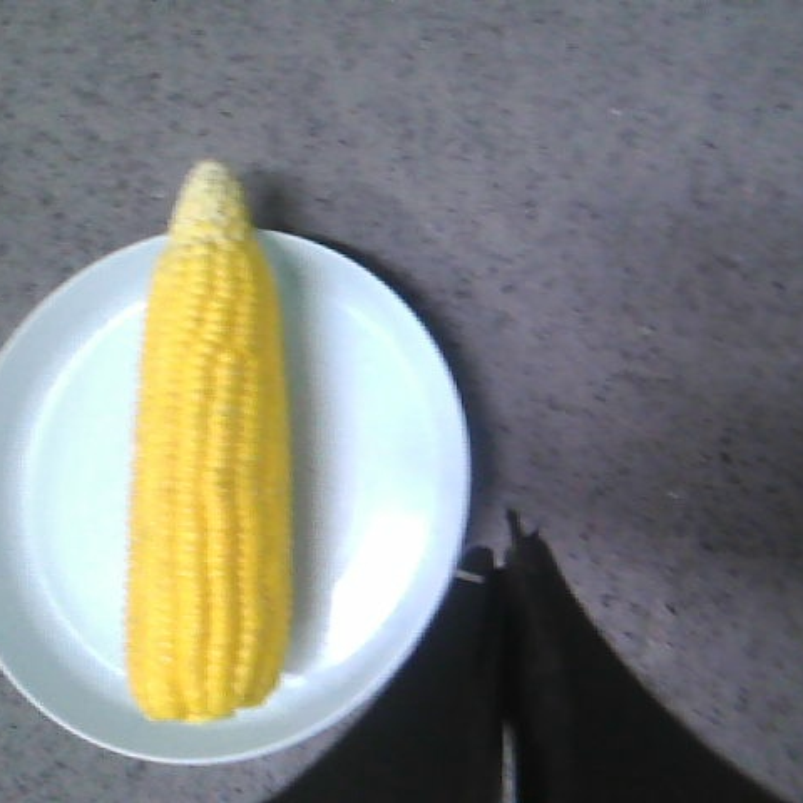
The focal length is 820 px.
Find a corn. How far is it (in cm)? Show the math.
Location: (209, 494)
Edge pixels: (209, 163), (209, 718)
Span in the image = 718 - 163 = 555 px
Real span ≈ 17.9 cm
Depth = focal length * real span / span in the image = 820 * 17.9 / 555 = 26.4 cm
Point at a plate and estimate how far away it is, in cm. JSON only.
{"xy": [382, 439], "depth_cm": 29.5}
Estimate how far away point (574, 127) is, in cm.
30.7
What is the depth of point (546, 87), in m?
0.310
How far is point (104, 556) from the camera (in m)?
0.302
